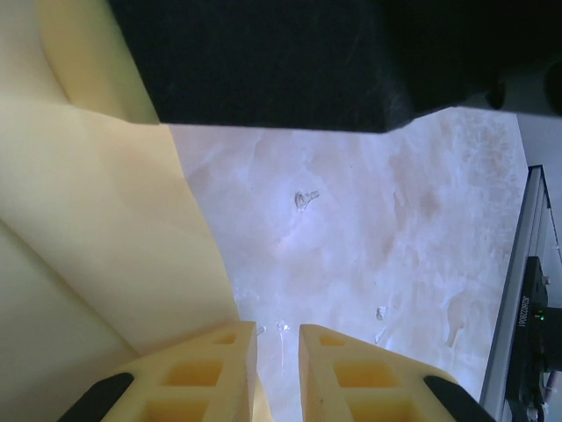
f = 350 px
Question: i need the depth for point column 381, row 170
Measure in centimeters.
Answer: 17.1

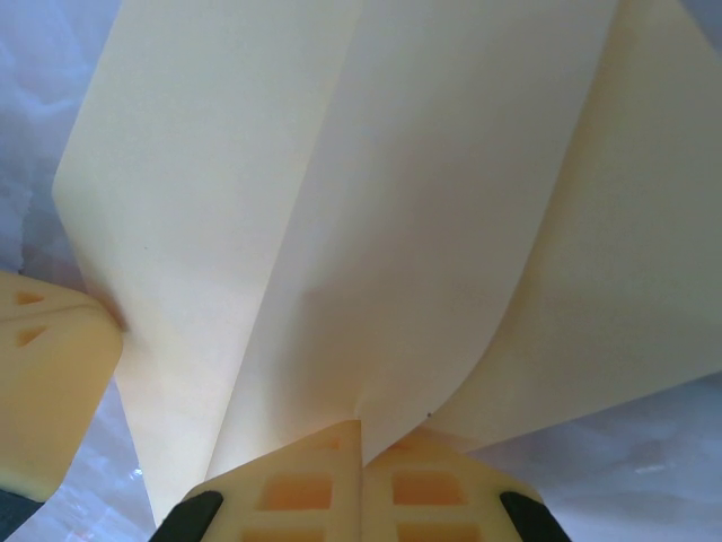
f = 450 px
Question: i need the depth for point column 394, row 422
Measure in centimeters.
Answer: 8.2

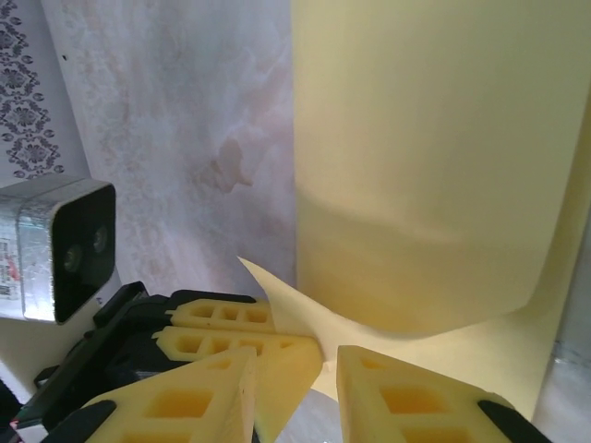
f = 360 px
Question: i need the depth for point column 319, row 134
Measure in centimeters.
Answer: 13.1

